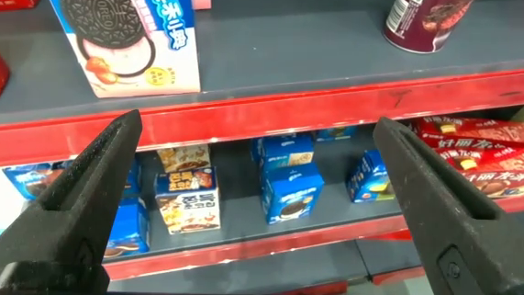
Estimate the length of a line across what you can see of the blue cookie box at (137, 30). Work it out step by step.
Actual size ≈ 9.6 cm
Opposite edges: (66, 35), (193, 27)
Apparent size = √((193 − 66)² + (35 − 27)²) = 127 px
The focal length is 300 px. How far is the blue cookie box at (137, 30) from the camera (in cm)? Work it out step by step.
Distance = focal length × actual size / apparent size = 300 × 9.6 / 127 = 22.7 cm
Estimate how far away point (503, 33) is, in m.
0.344
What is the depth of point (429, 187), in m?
0.088
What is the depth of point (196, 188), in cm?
51.2
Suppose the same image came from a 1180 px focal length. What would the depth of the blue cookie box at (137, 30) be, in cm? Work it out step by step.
Distance = focal length × actual size / apparent size = 1180 × 9.6 / 127 = 89.2 cm
